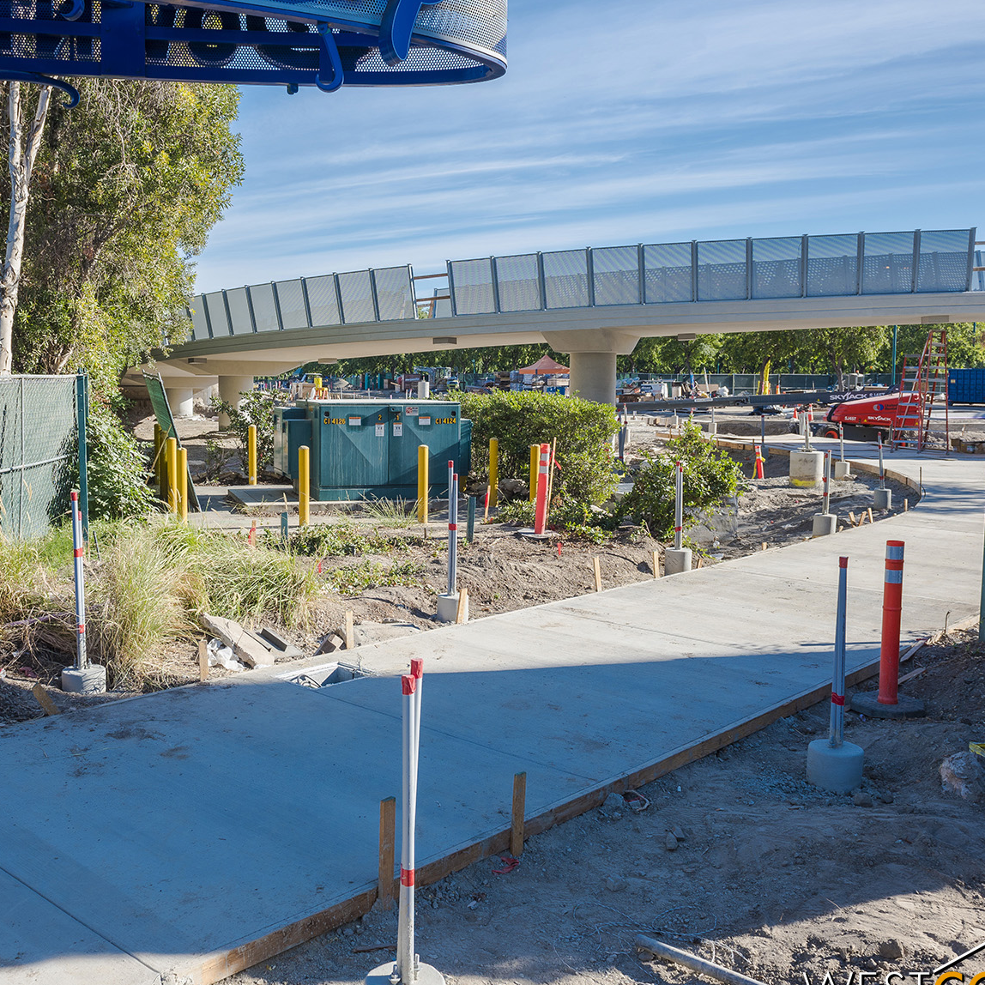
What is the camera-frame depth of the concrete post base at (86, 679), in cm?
748.4
